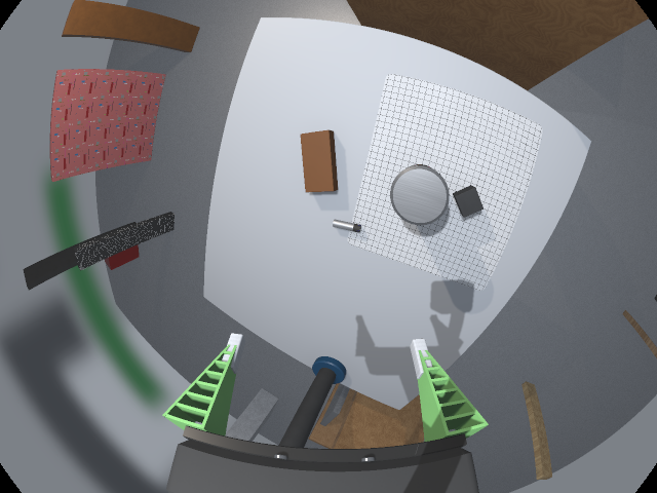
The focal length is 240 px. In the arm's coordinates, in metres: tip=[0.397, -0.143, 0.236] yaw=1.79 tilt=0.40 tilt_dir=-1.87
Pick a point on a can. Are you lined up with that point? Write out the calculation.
Can: at (419, 195)
Spot straight below the gripper: (394, 216)
Gap right in the picture ≈ 0.037 m
Gap up in the picture ≈ 0.057 m
Picture right, in the arm's axes = (cos(yaw), sin(yaw)) = (cos(1.79), sin(1.79)) = (-0.217, 0.976)
Picture up, in the arm's axes = (-sin(yaw), cos(yaw)) = (-0.976, -0.217)
Move = gap right × picture right + gap up × picture up = 0.037 × (-0.217, 0.976) + 0.057 × (-0.976, -0.217) = (-0.064, 0.024) m
Target = tip + move = (0.397, -0.143) + (-0.064, 0.024) = (0.333, -0.119) m
Distance to move = √((-0.064)² + 0.024²) = 0.068 m
Lined up (within 0.02 m)? 0.068 ≥ 0.02, so no
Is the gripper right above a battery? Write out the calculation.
Battery: at (347, 226)
Spot straight below the gripper: (394, 216)
Gap right in the picture ≈ -0.079 m
Gap up in the picture ≈ -0.024 m
Picture right, in the arm's axes = (cos(yaw), sin(yaw)) = (cos(1.79), sin(1.79)) = (-0.217, 0.976)
Picture up, in the arm's axes = (-sin(yaw), cos(yaw)) = (-0.976, -0.217)
Move = gap right × picture right + gap up × picture up = -0.079 × (-0.217, 0.976) + (-0.024) × (-0.976, -0.217) = (0.041, -0.072) m
Target = tip + move = (0.397, -0.143) + (0.041, -0.072) = (0.438, -0.215) m
Distance to move = √(0.041² + (-0.072)²) = 0.083 m
Lined up (within 0.02 m)? 0.083 ≥ 0.02, so no
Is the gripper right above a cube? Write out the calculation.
Cube: at (468, 200)
Spot straight below the gripper: (394, 216)
Gap right in the picture ≈ 0.114 m
Gap up in the picture ≈ 0.050 m
Picture right, in the arm's axes = (cos(yaw), sin(yaw)) = (cos(1.79), sin(1.79)) = (-0.217, 0.976)
Picture up, in the arm's axes = (-sin(yaw), cos(yaw)) = (-0.976, -0.217)
Move = gap right × picture right + gap up × picture up = 0.114 × (-0.217, 0.976) + 0.050 × (-0.976, -0.217) = (-0.074, 0.100) m
Target = tip + move = (0.397, -0.143) + (-0.074, 0.100) = (0.323, -0.043) m
Distance to move = √((-0.074)² + 0.100²) = 0.124 m
Lined up (within 0.02 m)? 0.124 ≥ 0.02, so no
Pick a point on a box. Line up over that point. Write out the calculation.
Box: at (319, 161)
Spot straight below the gripper: (394, 216)
Gap right in the picture ≈ -0.129 m
Gap up in the picture ≈ 0.086 m
Picture right, in the arm's axes = (cos(yaw), sin(yaw)) = (cos(1.79), sin(1.79)) = (-0.217, 0.976)
Picture up, in the arm's axes = (-sin(yaw), cos(yaw)) = (-0.976, -0.217)
Move = gap right × picture right + gap up × picture up = -0.129 × (-0.217, 0.976) + 0.086 × (-0.976, -0.217) = (-0.056, -0.145) m
Target = tip + move = (0.397, -0.143) + (-0.056, -0.145) = (0.341, -0.288) m
Distance to move = √((-0.056)² + (-0.145)²) = 0.155 m
Lined up before moving (within 0.02 m)? 0.155 ≥ 0.02, so no
